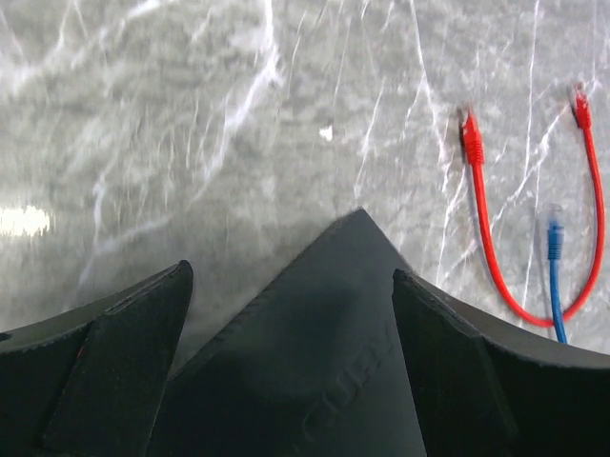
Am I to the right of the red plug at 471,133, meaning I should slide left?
No.
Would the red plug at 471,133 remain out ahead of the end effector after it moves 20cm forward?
No.
